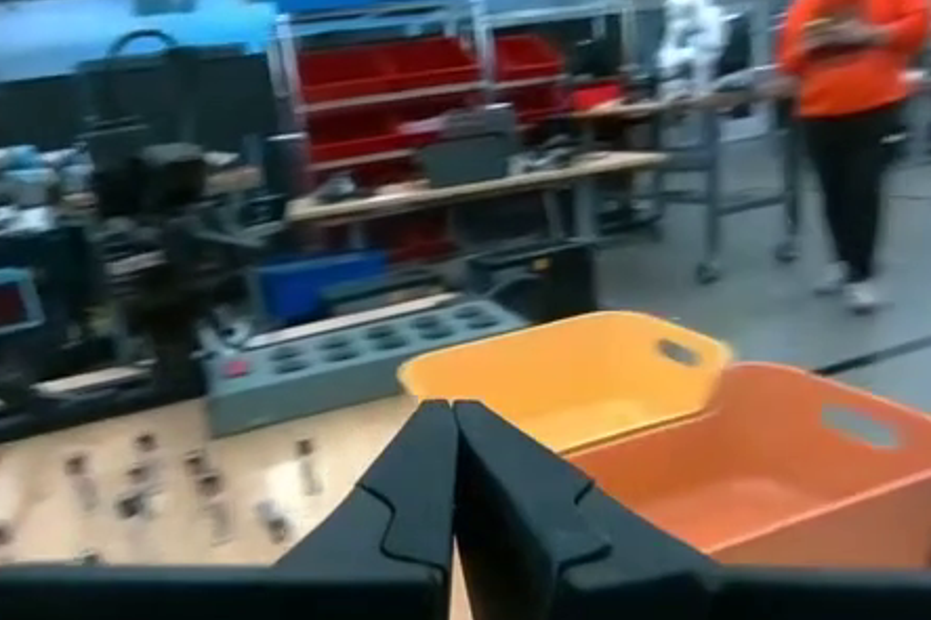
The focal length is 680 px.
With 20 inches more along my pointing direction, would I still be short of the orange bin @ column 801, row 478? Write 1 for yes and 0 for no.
0
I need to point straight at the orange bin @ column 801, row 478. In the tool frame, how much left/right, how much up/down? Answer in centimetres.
right 22.8, down 17.5
